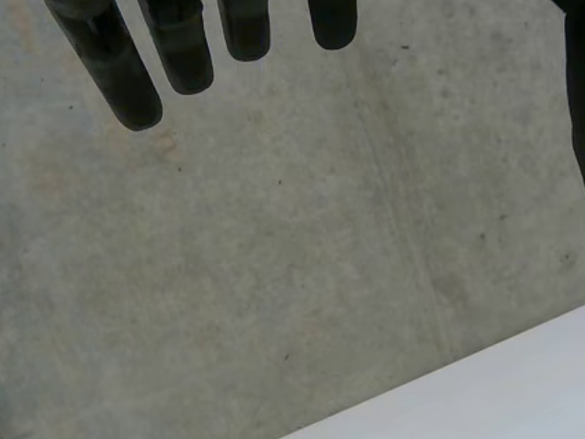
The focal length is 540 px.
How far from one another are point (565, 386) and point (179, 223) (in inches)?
19.37

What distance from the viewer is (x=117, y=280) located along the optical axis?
2.256 ft

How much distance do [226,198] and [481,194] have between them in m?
0.342

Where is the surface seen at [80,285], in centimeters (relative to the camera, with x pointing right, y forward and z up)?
(-25.7, 68.4, -8.2)

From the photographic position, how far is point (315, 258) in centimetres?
70.8

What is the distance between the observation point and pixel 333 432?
2.223 ft

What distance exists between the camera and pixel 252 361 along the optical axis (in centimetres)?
70.9

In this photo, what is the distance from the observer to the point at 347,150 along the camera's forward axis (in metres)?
0.703

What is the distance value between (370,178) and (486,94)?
196 millimetres

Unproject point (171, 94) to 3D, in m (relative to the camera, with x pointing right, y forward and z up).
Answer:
(-0.144, 0.678, 0.150)

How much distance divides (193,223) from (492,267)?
0.408 meters

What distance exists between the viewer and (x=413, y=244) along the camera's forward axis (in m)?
0.719

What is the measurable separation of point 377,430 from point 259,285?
23.4cm

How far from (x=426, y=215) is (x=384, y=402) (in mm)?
257

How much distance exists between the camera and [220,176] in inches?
27.18

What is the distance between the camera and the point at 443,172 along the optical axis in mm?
716

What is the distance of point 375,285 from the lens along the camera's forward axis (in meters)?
0.717

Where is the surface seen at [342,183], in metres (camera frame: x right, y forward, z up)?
(0.066, 0.705, 0.046)
